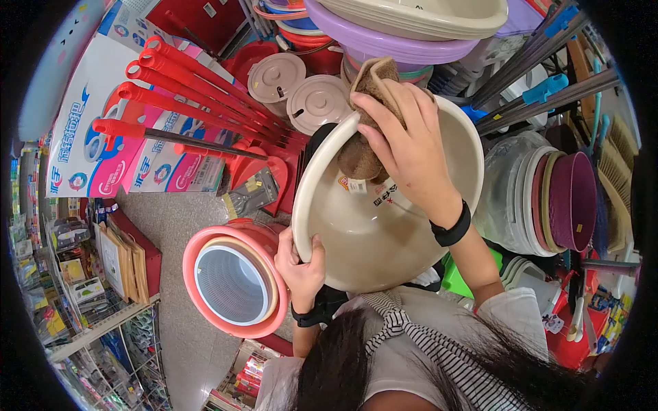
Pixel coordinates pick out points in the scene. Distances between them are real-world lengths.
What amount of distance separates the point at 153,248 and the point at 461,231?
4.754 feet

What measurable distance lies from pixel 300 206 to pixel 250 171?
2.326ft

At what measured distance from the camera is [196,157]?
0.635 meters

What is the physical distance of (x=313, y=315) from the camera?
0.300m

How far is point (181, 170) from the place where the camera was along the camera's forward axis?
1.961 ft

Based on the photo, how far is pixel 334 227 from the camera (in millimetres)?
417

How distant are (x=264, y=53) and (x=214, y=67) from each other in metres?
0.462

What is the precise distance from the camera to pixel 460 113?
8.85 inches

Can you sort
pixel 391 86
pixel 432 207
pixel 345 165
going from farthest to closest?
pixel 345 165 → pixel 432 207 → pixel 391 86

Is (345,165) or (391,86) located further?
(345,165)

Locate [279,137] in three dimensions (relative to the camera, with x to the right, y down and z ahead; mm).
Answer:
(-195, -269, 823)

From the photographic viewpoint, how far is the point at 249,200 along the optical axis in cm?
87.7

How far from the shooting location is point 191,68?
0.254m

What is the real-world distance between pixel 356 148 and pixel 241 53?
0.919 metres

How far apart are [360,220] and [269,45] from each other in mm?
896

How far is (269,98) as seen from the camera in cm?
64.2

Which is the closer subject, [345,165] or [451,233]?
[451,233]

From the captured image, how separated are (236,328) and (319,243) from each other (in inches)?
18.22

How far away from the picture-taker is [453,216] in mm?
208

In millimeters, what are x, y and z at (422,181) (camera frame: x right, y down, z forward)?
(93, -21, 191)

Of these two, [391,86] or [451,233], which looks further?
[451,233]

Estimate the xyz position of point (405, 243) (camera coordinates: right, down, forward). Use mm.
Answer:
(169, 88, 427)

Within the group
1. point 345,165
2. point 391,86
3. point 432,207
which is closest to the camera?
point 391,86
